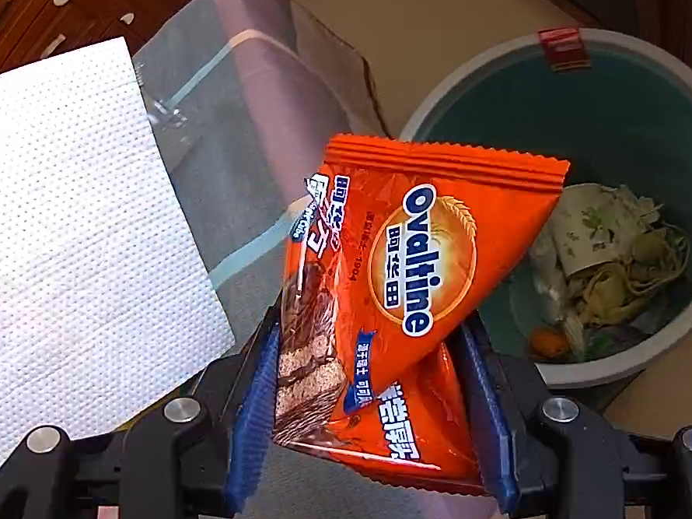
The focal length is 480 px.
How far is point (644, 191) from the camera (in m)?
0.403
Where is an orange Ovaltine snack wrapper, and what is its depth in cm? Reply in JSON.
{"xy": [402, 238], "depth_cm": 11.2}
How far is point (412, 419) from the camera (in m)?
0.103
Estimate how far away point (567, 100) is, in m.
0.351
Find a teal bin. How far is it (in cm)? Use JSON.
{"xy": [635, 119], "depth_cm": 32.6}
